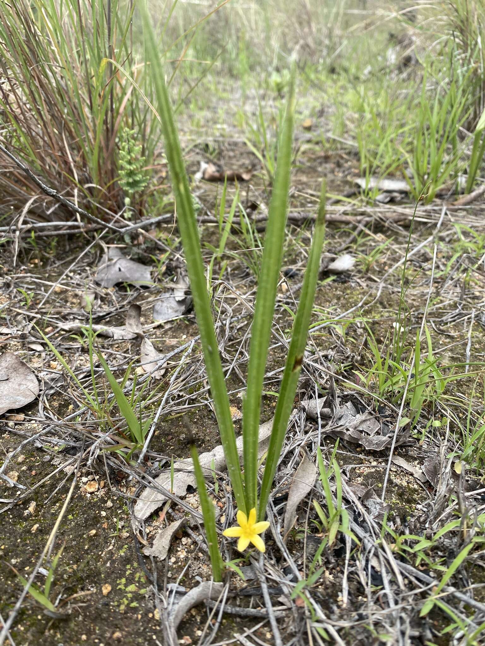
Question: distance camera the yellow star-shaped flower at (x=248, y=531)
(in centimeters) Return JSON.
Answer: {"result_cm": 27.0}

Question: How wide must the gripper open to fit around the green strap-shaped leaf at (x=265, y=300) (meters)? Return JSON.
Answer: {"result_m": 0.007}

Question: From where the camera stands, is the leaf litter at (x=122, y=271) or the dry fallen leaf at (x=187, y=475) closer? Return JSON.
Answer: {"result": "dry fallen leaf"}

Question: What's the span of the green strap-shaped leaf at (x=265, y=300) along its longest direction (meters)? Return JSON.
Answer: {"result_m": 0.184}

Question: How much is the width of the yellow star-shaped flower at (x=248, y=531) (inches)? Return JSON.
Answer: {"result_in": 0.8}

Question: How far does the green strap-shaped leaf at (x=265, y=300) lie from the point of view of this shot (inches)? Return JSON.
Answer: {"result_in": 9.6}

